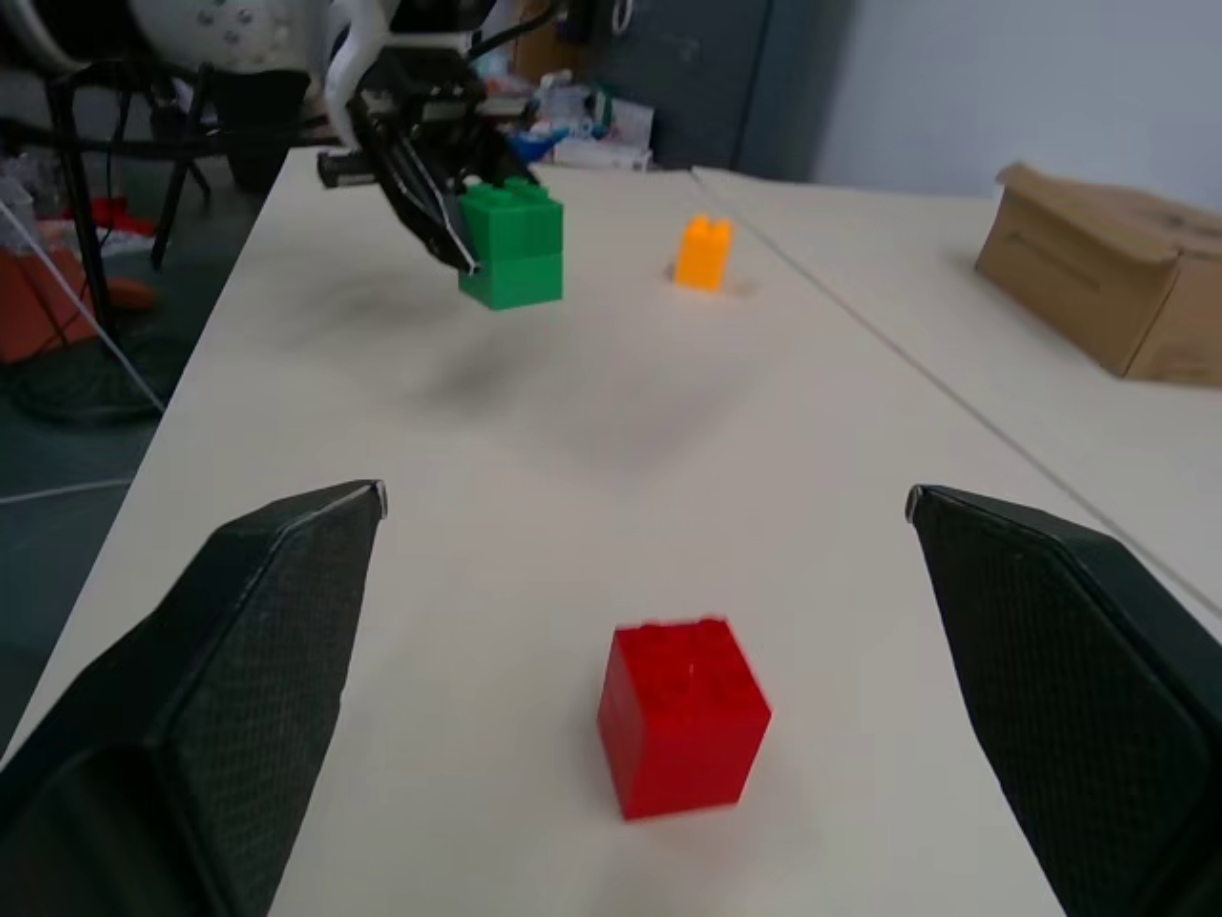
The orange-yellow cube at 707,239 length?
About 45mm, I think.
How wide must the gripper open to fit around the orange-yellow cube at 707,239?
It's about 31mm across.
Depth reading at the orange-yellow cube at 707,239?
Somewhere near 482mm.
